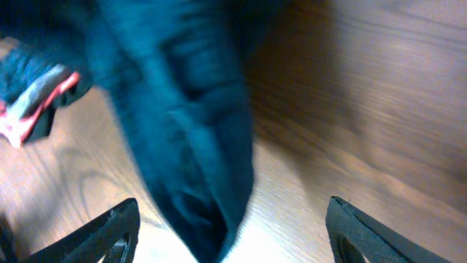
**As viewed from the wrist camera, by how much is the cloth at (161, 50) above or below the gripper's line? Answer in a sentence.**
Seen from the wrist camera, the cloth at (161, 50) sits off the gripper axis vertically, at 5.7 centimetres up.

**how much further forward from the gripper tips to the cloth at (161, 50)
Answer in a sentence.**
Projected onto the approach axis, the distance from the fingertips to the cloth at (161, 50) comes to 6.2 centimetres.

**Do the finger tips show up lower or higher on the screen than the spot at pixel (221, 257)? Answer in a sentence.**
The finger tips are higher in the camera image.

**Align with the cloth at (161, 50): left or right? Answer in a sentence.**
To grasp the cloth at (161, 50), the jaws have to slide left.

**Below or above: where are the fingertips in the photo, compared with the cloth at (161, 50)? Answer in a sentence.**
The fingertips appear below the cloth at (161, 50) in the photo.

